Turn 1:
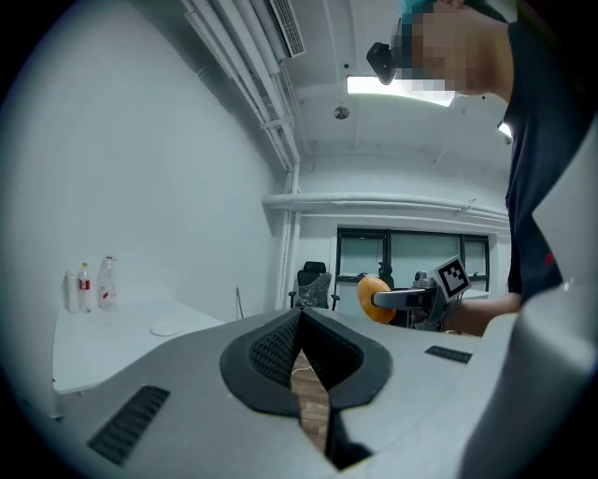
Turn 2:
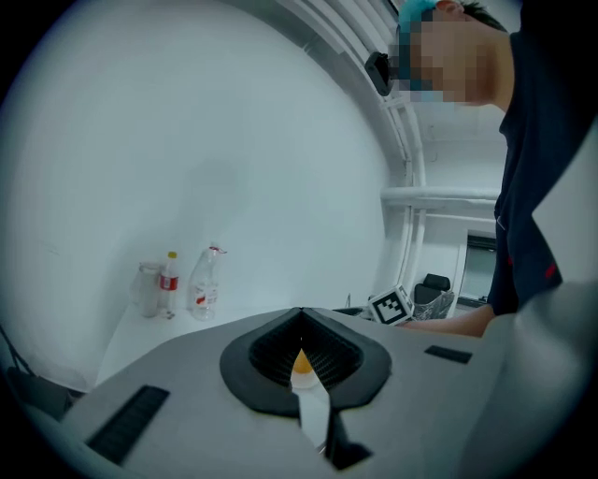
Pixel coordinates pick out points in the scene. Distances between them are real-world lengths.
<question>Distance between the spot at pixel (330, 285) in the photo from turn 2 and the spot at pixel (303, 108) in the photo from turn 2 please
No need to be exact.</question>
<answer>approx. 1.4 m</answer>
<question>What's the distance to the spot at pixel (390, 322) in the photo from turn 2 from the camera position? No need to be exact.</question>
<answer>approx. 0.2 m</answer>
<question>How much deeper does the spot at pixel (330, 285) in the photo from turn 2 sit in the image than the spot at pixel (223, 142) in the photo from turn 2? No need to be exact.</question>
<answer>approx. 0.7 m</answer>
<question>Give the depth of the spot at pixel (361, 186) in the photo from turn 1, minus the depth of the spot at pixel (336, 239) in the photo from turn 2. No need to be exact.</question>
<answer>1.1 m</answer>
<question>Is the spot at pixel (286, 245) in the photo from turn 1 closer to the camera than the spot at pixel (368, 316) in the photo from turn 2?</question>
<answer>no</answer>
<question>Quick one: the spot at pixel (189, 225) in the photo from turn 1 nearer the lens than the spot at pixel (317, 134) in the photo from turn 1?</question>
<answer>yes</answer>
